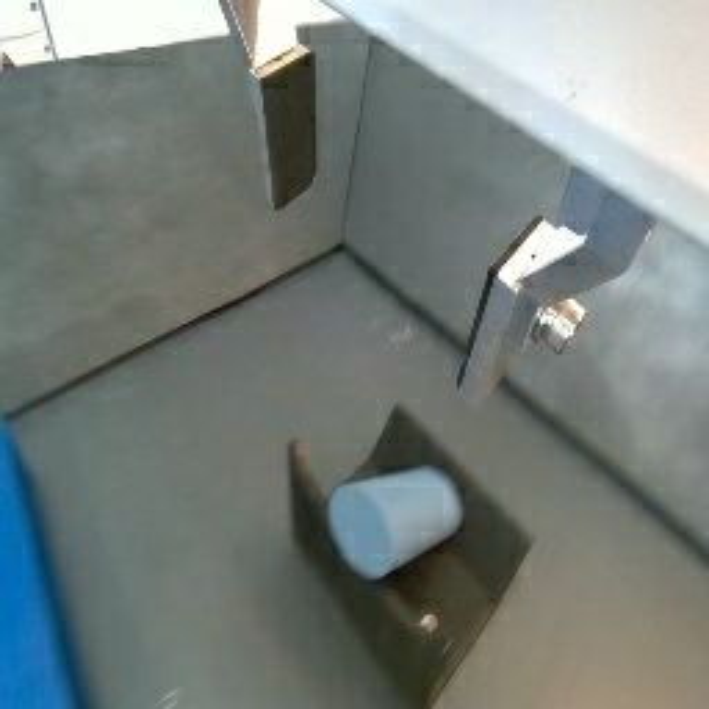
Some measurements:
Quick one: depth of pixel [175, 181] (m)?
0.430 metres
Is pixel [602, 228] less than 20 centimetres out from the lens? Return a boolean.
true
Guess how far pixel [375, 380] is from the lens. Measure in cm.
40.6 centimetres
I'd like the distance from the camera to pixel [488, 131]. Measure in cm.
46.3 centimetres
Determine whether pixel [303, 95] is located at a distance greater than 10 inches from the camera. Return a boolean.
false
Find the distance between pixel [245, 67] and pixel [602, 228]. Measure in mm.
474 millimetres
